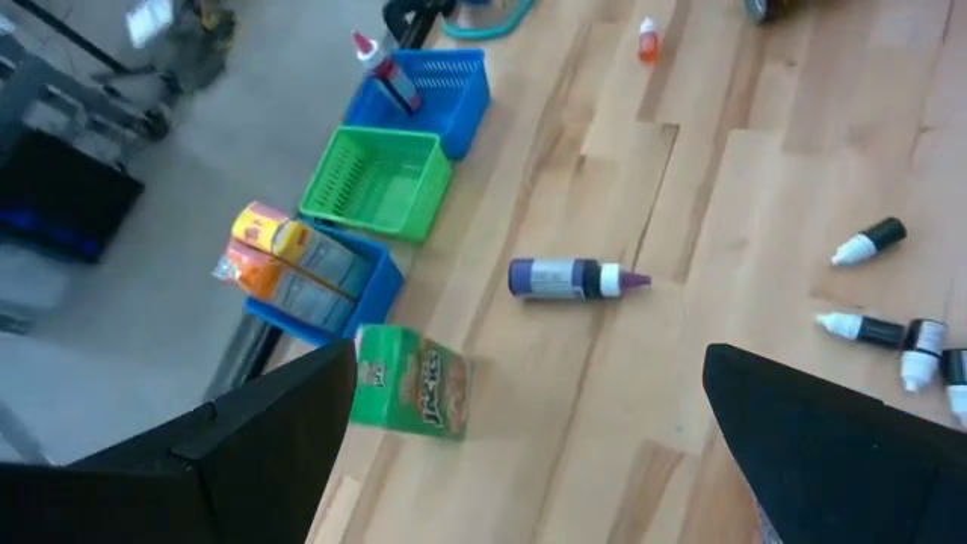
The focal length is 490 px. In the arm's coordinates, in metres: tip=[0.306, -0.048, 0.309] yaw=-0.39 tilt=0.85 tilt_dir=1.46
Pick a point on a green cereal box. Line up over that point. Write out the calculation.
Green cereal box: pixel (414, 375)
Going straight down, the gripper lands at: (626, 472)
Error right in the image: about -0.140 m
Error up in the image: about 0.066 m
Image right, in the arm's axes = (cos(yaw), sin(yaw)) = (cos(-0.39), sin(-0.39)) = (0.925, -0.380)
Image up, in the arm's axes = (-sin(yaw), cos(yaw)) = (0.380, 0.925)
Move = error right * image right + error up * image up = -0.140 * (0.925, -0.380) + 0.066 * (0.380, 0.925) = (-0.104, 0.114) m
New position = tip + move = (0.306, -0.048) + (-0.104, 0.114) = (0.202, 0.066) m
Distance to move = sqrt((-0.104)^2 + 0.114^2) = 0.154 m
Lined up already (within 0.02 m)? 0.154 >= 0.02, so no
